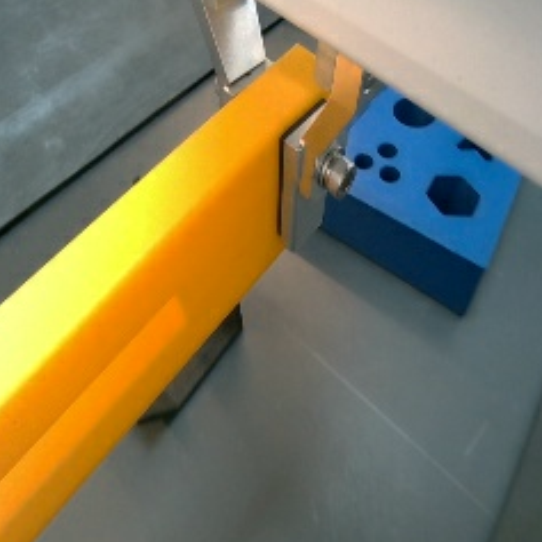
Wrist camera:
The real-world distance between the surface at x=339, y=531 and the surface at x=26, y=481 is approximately 199mm.
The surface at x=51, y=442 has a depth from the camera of 109mm.
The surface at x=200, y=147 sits 124mm from the camera.
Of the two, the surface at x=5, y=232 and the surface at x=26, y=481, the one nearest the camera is the surface at x=26, y=481.
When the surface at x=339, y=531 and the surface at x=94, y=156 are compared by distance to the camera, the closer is the surface at x=339, y=531.
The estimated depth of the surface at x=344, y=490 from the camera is 251mm.
